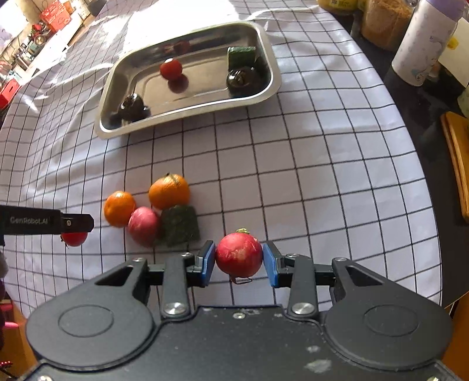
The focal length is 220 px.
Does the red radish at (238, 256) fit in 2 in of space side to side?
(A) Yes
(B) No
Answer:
A
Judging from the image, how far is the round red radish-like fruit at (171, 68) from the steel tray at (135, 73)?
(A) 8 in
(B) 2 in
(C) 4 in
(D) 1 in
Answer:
C
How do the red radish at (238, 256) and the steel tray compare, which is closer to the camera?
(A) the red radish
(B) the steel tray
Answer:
A
